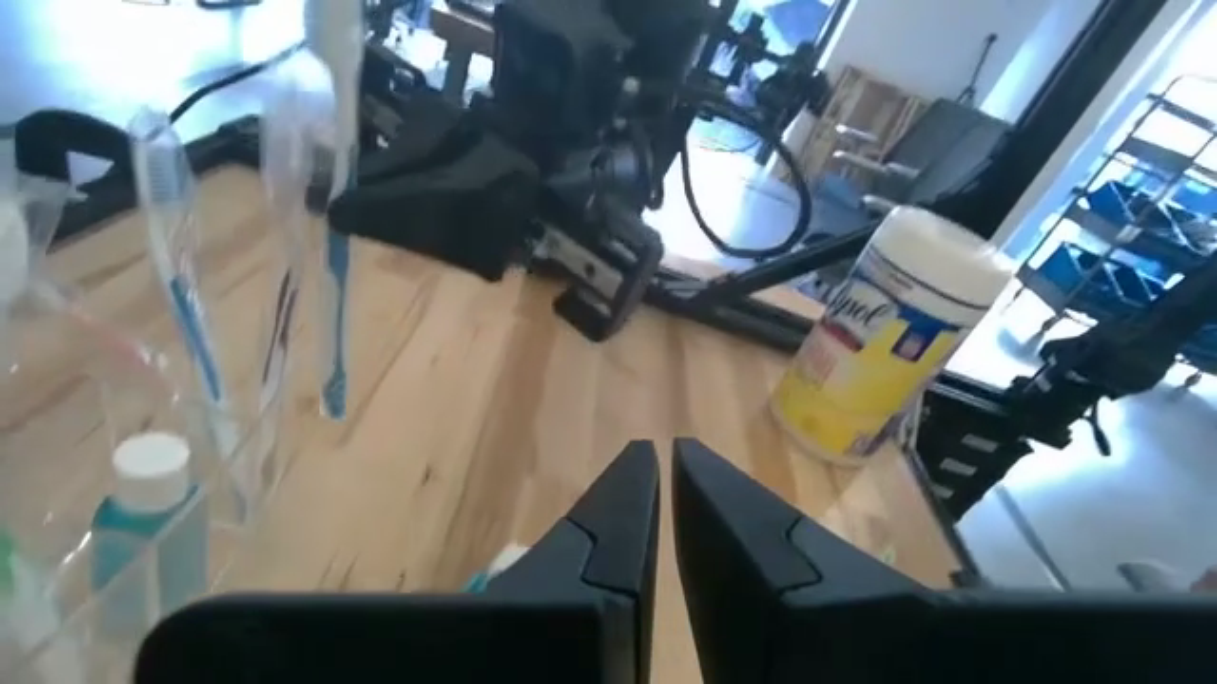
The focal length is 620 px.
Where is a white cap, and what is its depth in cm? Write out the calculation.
Position in the image: (154, 453)
Endpoints: (151, 434), (151, 512)
Span in the image = 512 − 434 = 78 px
Physical span ≈ 2.9 cm
Depth = focal length × physical span ÷ span in the image = 620 × 2.9 ÷ 78 = 23.1 cm
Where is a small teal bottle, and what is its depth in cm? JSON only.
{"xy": [149, 576], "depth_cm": 22.1}
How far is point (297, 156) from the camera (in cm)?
20.8
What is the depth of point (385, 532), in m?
0.340
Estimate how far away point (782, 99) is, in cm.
184.6
